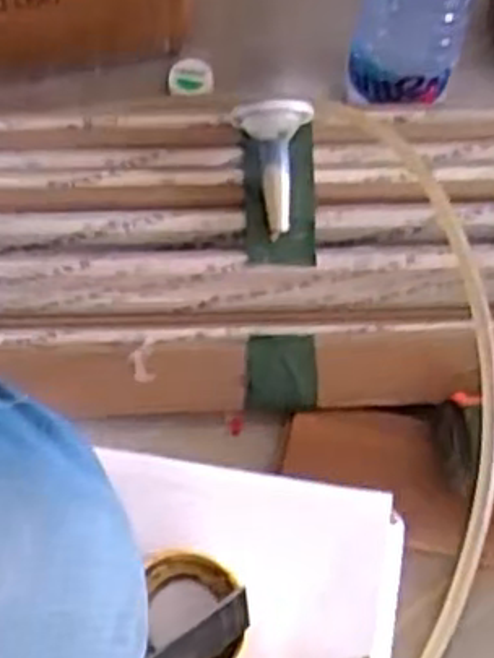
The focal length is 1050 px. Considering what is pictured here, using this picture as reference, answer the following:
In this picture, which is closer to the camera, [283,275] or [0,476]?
[0,476]

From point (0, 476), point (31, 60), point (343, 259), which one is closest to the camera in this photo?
point (0, 476)

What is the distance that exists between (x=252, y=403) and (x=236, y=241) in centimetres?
11.3

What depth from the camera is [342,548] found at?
53.7 centimetres

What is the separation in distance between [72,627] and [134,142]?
0.364 m

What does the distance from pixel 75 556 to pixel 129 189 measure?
0.317 metres

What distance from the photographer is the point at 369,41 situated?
71.8 centimetres

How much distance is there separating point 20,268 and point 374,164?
234mm

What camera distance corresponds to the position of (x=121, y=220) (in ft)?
2.170

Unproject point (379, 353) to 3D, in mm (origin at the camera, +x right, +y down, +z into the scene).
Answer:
(85, 15, 677)

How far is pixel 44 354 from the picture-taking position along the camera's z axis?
673 mm

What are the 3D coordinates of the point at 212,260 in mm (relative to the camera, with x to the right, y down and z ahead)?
(-22, -42, 654)

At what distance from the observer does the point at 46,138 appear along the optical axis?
2.220 ft

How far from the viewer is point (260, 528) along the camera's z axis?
537 millimetres

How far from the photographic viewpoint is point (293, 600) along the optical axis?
53.0cm

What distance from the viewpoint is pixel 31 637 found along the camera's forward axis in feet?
1.284

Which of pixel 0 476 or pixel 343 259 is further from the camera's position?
pixel 343 259

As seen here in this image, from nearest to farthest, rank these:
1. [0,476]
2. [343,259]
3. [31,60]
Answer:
[0,476] → [343,259] → [31,60]

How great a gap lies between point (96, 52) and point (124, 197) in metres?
0.159

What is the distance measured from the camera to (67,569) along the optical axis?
403 mm

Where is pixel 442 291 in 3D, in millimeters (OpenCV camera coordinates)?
(127, -24, 683)

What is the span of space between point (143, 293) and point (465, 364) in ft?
0.691

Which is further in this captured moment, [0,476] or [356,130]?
[356,130]
